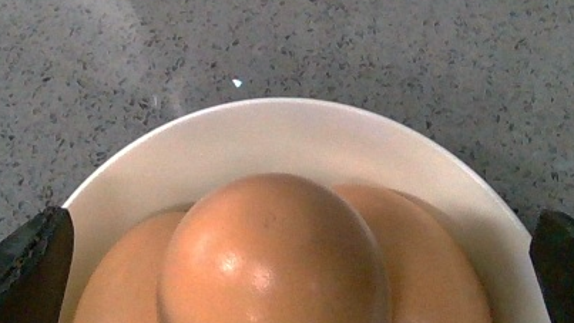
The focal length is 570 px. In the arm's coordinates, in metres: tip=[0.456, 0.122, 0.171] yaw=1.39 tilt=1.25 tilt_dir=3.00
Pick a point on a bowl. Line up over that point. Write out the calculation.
Bowl: pixel (329, 143)
Spot straight below the gripper: (291, 225)
Offset right in the picture: about 0.010 m
Offset up in the picture: about 0.039 m
Picture right, in the arm's axes = (cos(yaw), sin(yaw)) = (cos(1.39), sin(1.39)) = (0.180, 0.984)
Picture up, in the arm's axes = (-sin(yaw), cos(yaw)) = (-0.984, 0.180)
Move = offset right * picture right + offset up * picture up = 0.010 * (0.180, 0.984) + 0.039 * (-0.984, 0.180) = (-0.037, 0.017) m
Target = tip + move = (0.456, 0.122) + (-0.037, 0.017) = (0.419, 0.139) m
Length of the move = sqrt((-0.037)^2 + 0.017^2) = 0.041 m
Already lined up (within 0.02 m)? 0.041 >= 0.02, so no
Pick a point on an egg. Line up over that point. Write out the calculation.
Egg: pixel (272, 283)
Spot straight below the gripper: (291, 225)
Offset right in the picture: about -0.003 m
Offset up in the picture: about -0.013 m
Picture right, in the arm's axes = (cos(yaw), sin(yaw)) = (cos(1.39), sin(1.39)) = (0.180, 0.984)
Picture up, in the arm's axes = (-sin(yaw), cos(yaw)) = (-0.984, 0.180)
Move = offset right * picture right + offset up * picture up = -0.003 * (0.180, 0.984) + (-0.013) * (-0.984, 0.180) = (0.012, -0.005) m
Target = tip + move = (0.456, 0.122) + (0.012, -0.005) = (0.468, 0.117) m
Length of the move = sqrt(0.012^2 + (-0.005)^2) = 0.013 m
Already lined up (within 0.02 m)? 0.013 < 0.02, so yes
